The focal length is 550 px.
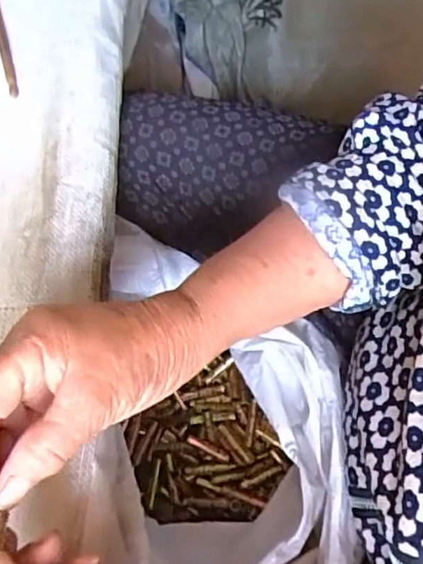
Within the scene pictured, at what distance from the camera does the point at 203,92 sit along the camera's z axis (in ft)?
2.364

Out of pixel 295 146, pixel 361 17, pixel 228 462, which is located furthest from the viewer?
pixel 361 17

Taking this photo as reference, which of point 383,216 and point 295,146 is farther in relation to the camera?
point 295,146

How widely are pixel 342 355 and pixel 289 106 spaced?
43.1 centimetres

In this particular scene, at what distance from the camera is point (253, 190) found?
0.394 m

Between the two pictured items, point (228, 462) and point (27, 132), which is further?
point (228, 462)

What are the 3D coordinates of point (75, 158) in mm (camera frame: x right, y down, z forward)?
(-91, -84, 366)

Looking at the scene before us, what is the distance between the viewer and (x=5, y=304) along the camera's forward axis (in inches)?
13.73

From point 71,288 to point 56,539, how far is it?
0.473ft

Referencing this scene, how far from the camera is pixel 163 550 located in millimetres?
471

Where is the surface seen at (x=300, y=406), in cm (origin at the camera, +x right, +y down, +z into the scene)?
(6.9, 9.5, 43.2)

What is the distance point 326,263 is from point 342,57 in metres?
0.500

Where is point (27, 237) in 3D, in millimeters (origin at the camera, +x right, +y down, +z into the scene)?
(-120, -30, 364)

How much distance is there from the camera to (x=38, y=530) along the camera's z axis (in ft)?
0.948

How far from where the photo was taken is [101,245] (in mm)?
360

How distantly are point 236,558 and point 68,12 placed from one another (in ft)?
1.482

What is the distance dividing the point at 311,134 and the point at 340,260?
0.472ft

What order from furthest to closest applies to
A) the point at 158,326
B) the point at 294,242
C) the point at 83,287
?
the point at 83,287 → the point at 294,242 → the point at 158,326

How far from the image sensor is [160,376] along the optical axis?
26.1 cm

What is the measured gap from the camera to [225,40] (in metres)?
0.678

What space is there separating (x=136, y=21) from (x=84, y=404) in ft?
1.235

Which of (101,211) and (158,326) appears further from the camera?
(101,211)

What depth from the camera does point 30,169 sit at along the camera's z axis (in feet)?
1.231
